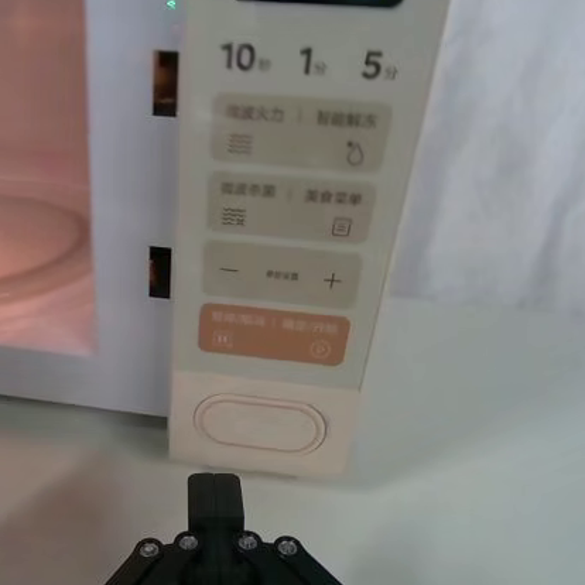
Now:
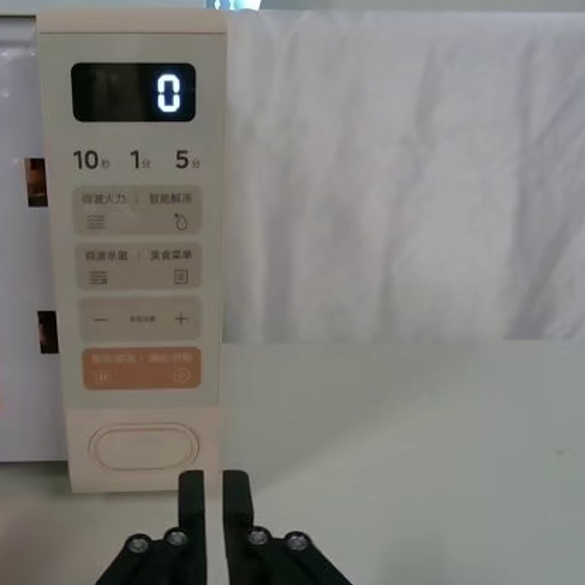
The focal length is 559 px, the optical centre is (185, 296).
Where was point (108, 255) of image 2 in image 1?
[250, 189]
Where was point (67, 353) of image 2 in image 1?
[182, 306]
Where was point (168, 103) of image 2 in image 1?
out of view
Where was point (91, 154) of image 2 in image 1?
[245, 49]
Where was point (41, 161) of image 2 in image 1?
[174, 56]
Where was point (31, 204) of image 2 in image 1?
[156, 112]
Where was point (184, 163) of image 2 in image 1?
[374, 71]
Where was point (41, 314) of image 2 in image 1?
[154, 249]
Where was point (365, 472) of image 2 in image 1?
[519, 484]
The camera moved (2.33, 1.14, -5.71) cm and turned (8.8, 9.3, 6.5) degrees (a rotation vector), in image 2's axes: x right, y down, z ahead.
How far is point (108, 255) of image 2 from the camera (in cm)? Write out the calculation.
Same point in image 1: (250, 189)
Lens distortion: small
Without the rotation = (250, 189) rotated by (-8.8, -9.3, -6.5) degrees = (151, 275)
Shift in x = 151 - 108 = 43 px
Pixels from centre = 151 - 185 = -34 px
Depth = (focal length × move right - pixels from centre × move ahead) / shift = (559 × 2.33 - (-34) × (-5.71)) / 43 = (1302.47 - 194.14) / 43 = 1108.33 / 43 = 25.8 cm
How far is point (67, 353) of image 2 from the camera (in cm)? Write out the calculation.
Same point in image 1: (182, 306)
Lens distortion: small
Without the rotation = (182, 306) rotated by (-8.8, -9.3, -6.5) degrees = (96, 399)
Shift in y = 399 - 353 = 46 px
Pixels from centre = 399 - 296 = 103 px
Depth = (focal length × move down - pixels from centre × move ahead) / shift = (559 × 1.14 - 103 × (-5.71)) / 46 = (637.26 - (-588.13)) / 46 = 1225.39 / 46 = 26.6 cm
